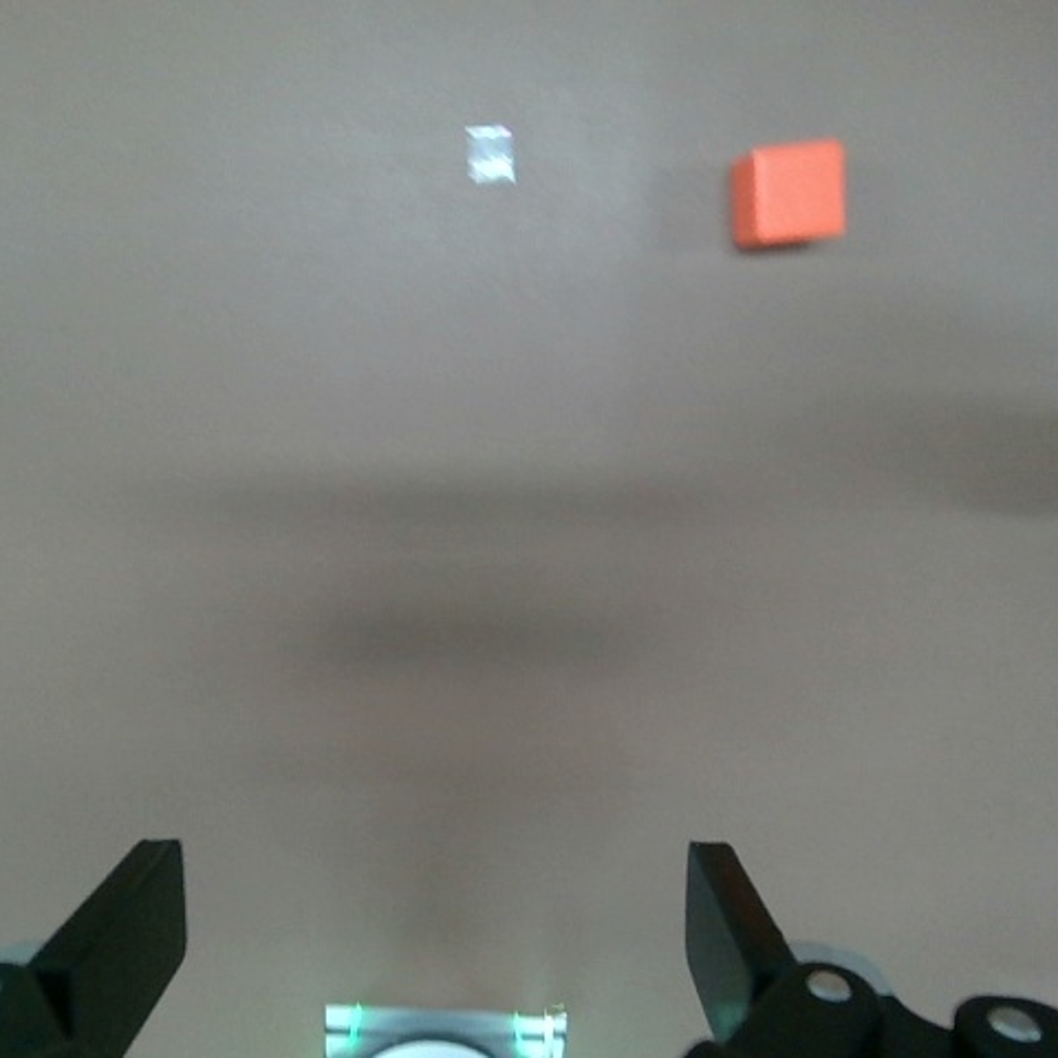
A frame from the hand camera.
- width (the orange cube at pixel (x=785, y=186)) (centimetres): 6
